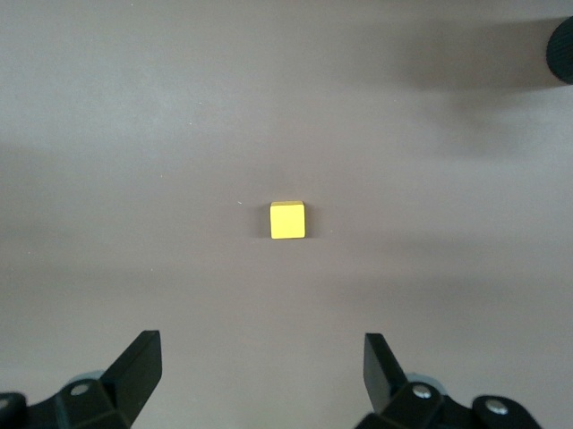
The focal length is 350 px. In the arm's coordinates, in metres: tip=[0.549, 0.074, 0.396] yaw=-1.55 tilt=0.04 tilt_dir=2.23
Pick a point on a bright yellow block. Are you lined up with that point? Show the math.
Bright yellow block: at (287, 214)
Where the gripper would land: (286, 223)
Gap right in the picture ≈ 0.001 m
Gap up in the picture ≈ 0.013 m
Picture right, in the arm's axes = (cos(yaw), sin(yaw)) = (cos(-1.55), sin(-1.55)) = (0.021, -1.000)
Picture up, in the arm's axes = (-sin(yaw), cos(yaw)) = (1.000, 0.021)
Move = gap right * picture right + gap up * picture up = 0.001 * (0.021, -1.000) + 0.013 * (1.000, 0.021) = (0.013, -0.001) m
Goal = tip + move = (0.549, 0.074) + (0.013, -0.001) = (0.562, 0.073) m
Length of the move = sqrt(0.013^2 + (-0.001)^2) = 0.013 m
Lined up (within 0.02 m)? 0.013 < 0.02, so yes
